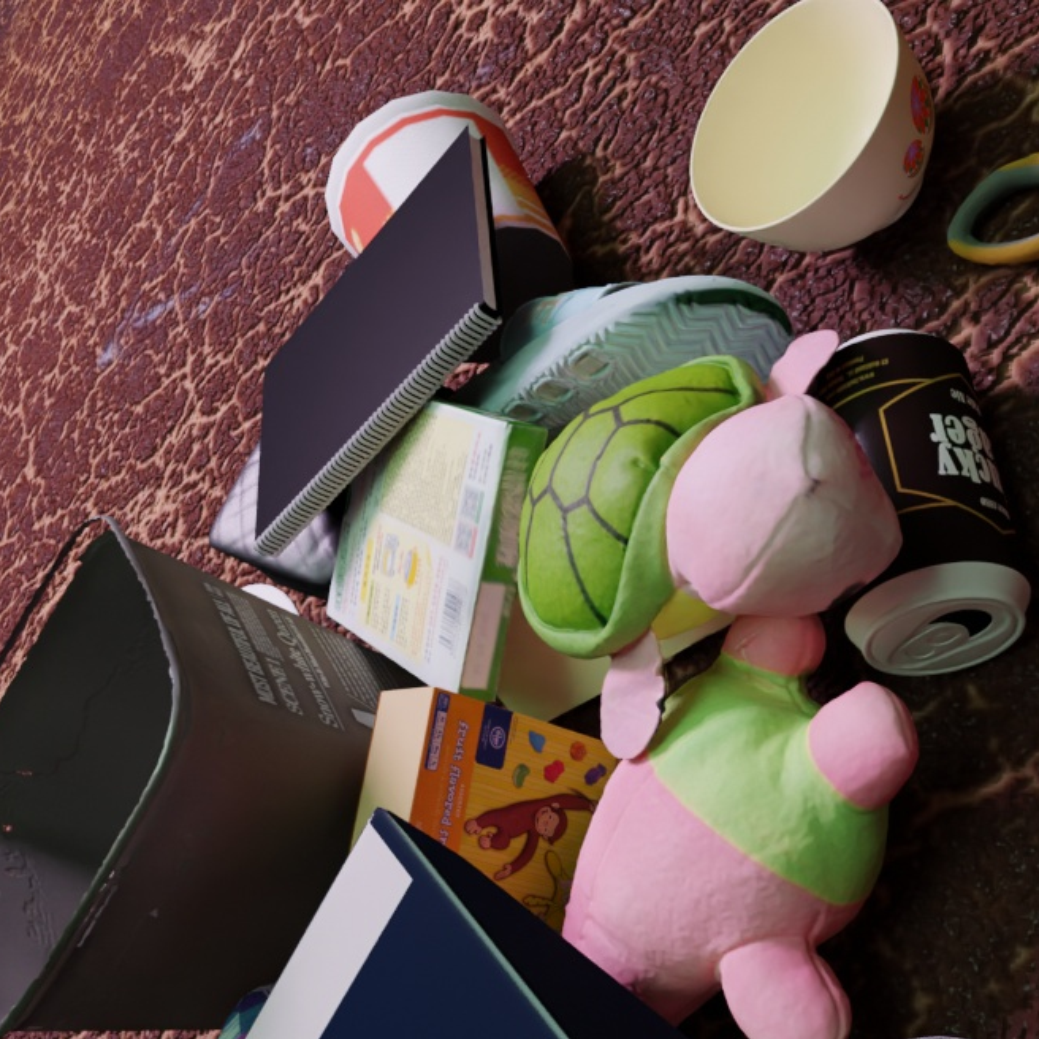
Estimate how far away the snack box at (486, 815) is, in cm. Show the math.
Edges: (367, 760), (585, 834)
Real span ≈ 10.4 cm
Span in pixels = √((585 − 367)² + (834 − 760)²) = 230 px
Focal length ≈ 1450 px
Depth = focal length × real span ÷ span in pixels = 1450 × 10.4 ÷ 230 = 65.6 cm
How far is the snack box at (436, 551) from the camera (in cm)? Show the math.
Edges: (460, 405), (407, 672)
Real span ≈ 13.6 cm
Span in pixels = √((460 − 407)² + (672 − 405)²) = 272 px
Depth = focal length × real span ÷ span in pixels = 1450 × 13.6 ÷ 272 = 72.5 cm
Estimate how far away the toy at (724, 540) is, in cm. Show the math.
Edges: (534, 632), (852, 431)
Real span ≈ 14.8 cm
Span in pixels = √((852 − 534)² + (632 − 431)²) = 376 px
Depth = focal length × real span ÷ span in pixels = 1450 × 14.8 ÷ 376 = 57.1 cm
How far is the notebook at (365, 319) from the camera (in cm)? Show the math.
Edges: (476, 135), (265, 555)
Real span ≈ 25.0 cm
Span in pixels = √((476 − 265)² + (555 − 135)²) = 470 px
Depth = focal length × real span ÷ span in pixels = 1450 × 25.0 ÷ 470 = 77.1 cm
